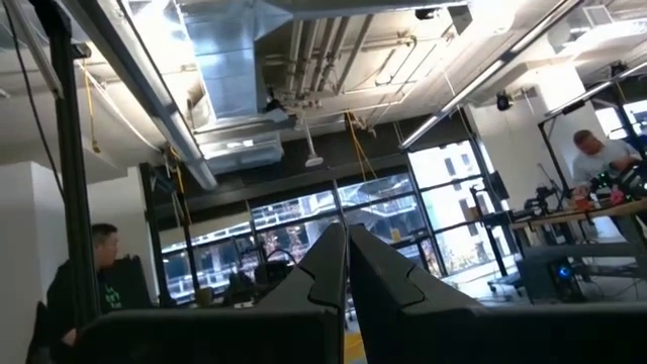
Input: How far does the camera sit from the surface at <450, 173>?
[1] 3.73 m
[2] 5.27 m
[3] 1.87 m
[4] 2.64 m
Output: 2
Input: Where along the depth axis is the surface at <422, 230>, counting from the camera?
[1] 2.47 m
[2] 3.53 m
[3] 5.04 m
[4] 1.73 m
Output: 3
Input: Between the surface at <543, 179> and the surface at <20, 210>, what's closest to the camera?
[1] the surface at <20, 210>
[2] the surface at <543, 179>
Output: 1
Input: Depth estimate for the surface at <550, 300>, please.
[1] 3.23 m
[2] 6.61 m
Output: 1
